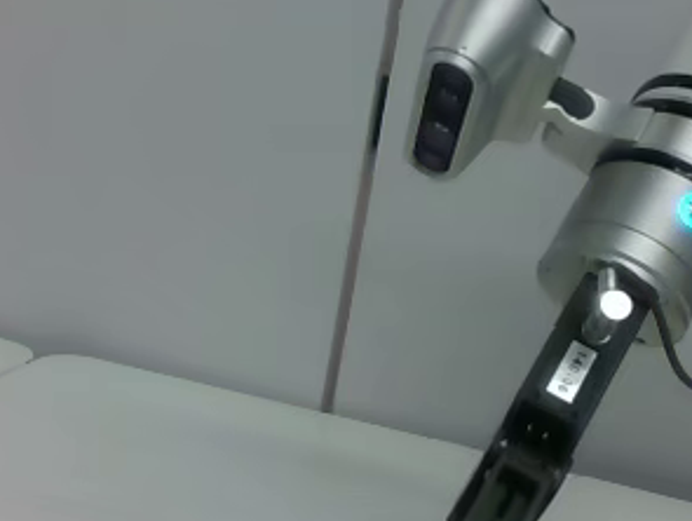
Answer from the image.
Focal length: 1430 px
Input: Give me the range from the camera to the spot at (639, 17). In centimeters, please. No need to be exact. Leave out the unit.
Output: 76
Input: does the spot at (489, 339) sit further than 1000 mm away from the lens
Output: No
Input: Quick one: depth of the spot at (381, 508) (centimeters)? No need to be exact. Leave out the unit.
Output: 68
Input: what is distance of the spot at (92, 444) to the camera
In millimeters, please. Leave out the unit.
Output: 702
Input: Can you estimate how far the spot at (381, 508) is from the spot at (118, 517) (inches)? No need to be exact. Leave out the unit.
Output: 5
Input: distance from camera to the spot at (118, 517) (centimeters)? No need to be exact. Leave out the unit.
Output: 62
